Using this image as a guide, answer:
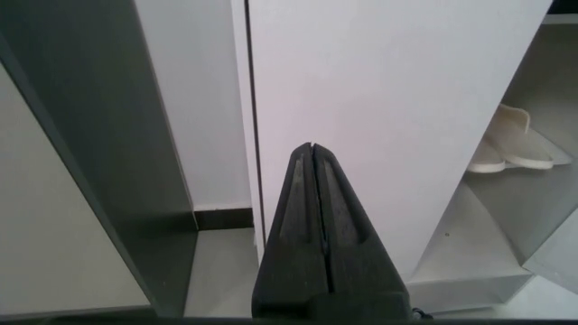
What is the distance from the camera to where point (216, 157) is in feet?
1.869

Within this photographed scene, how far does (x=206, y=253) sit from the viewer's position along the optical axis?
63.7 cm

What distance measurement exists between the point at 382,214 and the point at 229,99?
1.010 feet

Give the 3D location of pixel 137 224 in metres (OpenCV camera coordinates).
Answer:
(-0.195, 0.075, 0.380)

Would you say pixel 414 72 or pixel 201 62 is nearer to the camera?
pixel 414 72

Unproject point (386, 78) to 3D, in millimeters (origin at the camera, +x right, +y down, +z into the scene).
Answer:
(77, -70, 232)

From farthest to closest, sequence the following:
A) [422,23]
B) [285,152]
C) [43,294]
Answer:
1. [43,294]
2. [285,152]
3. [422,23]

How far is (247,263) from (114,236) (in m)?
0.334

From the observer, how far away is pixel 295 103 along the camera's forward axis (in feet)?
0.784

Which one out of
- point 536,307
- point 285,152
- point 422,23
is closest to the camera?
point 422,23

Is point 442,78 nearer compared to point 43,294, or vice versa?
point 442,78

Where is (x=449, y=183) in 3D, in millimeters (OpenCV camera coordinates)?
(174, 18, 318)

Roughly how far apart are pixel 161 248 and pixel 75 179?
0.699 feet

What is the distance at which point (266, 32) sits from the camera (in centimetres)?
20.1

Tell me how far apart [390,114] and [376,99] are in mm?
21

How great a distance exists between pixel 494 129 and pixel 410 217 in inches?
8.02

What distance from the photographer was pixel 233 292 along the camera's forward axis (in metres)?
0.574

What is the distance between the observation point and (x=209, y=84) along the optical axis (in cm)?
47.8

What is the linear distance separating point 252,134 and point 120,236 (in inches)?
8.11

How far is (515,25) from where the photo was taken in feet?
0.707

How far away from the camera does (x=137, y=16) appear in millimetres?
407

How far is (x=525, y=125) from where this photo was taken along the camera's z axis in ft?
1.414

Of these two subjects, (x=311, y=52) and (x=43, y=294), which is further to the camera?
(x=43, y=294)
